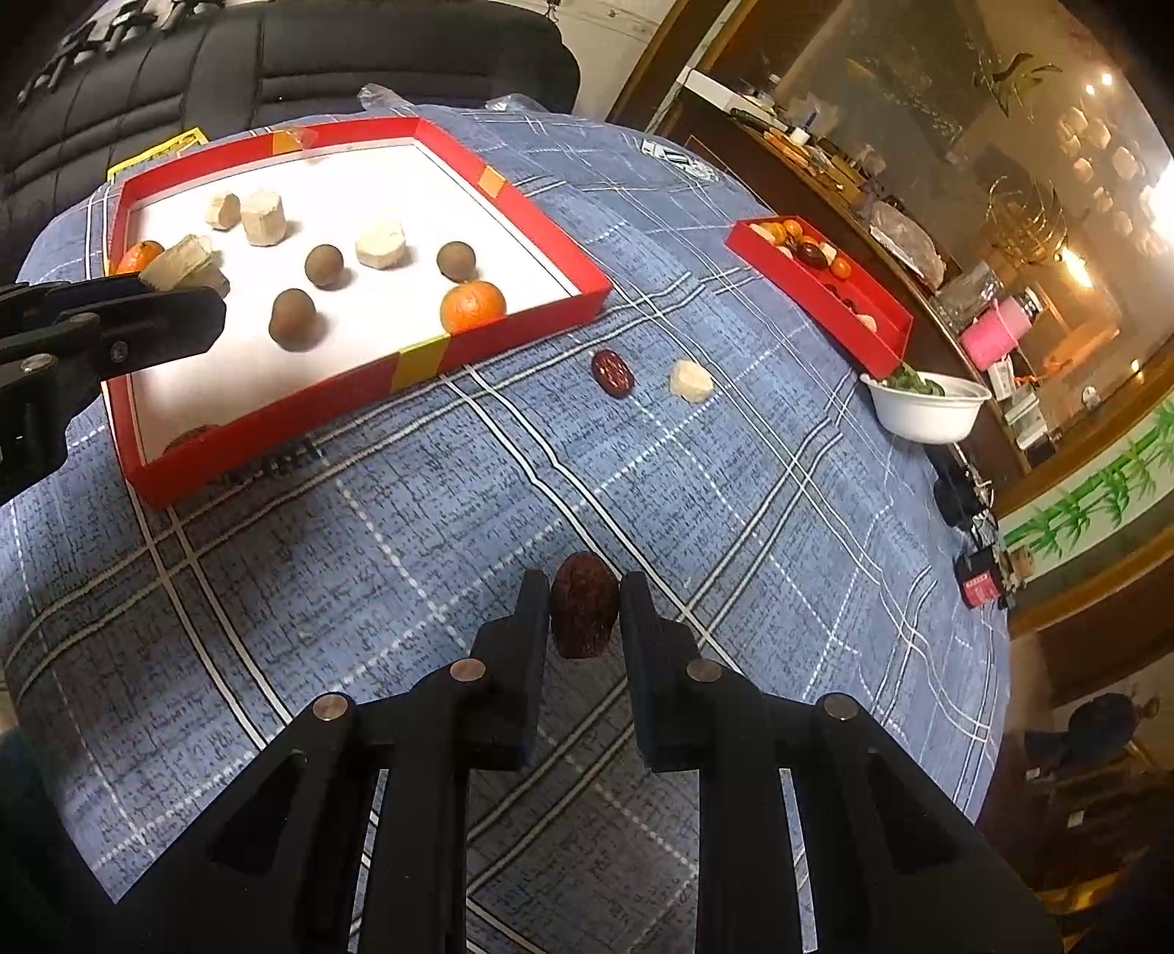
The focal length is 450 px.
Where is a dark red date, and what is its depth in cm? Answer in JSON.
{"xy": [585, 605], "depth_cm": 11.7}
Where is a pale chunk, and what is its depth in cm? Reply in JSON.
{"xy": [690, 381], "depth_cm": 25.8}
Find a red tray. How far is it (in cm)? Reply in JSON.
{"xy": [507, 334], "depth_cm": 21.4}
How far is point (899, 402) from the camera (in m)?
0.337
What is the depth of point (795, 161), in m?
0.692
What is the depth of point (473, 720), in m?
0.070
